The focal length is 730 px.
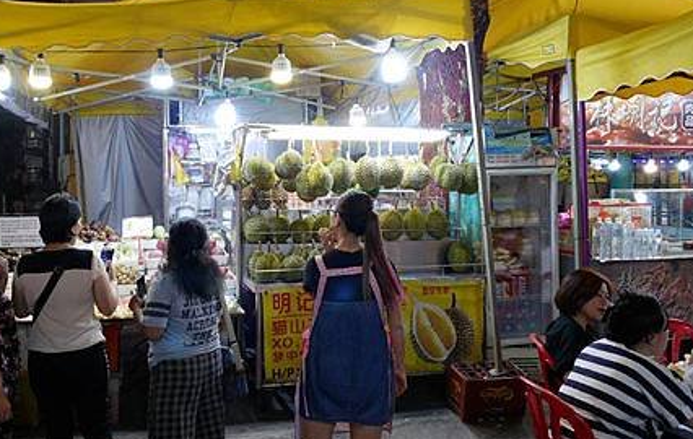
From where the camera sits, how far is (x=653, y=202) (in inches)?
355

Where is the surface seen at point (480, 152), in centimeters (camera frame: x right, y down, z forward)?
(104, -52, 566)

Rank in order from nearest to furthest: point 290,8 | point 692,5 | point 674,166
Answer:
point 290,8, point 692,5, point 674,166

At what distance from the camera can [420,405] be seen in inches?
235

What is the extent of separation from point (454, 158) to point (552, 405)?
12.0 feet

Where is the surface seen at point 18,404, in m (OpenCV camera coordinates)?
(-2.39, 1.35, 5.27)

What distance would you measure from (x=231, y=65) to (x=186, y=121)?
6.00ft

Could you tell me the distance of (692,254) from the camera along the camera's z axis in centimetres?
756

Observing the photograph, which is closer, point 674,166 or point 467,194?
point 467,194

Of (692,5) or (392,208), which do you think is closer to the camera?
(392,208)

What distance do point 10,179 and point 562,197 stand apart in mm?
11785

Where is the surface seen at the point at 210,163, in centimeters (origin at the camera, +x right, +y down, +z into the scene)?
(-187, -77, 994)

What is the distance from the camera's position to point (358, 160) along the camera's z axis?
6.21 m

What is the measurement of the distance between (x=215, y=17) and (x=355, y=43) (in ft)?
3.55

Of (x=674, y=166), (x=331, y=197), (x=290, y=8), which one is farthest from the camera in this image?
(x=674, y=166)

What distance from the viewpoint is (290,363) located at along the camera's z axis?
19.4ft

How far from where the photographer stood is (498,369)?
18.7 ft

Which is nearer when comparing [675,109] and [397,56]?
[397,56]

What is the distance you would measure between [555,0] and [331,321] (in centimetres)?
576

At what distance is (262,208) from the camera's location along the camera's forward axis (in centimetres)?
605

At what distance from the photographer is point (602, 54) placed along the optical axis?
6485mm

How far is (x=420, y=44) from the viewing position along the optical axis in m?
6.36

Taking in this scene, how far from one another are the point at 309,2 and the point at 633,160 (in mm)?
7736
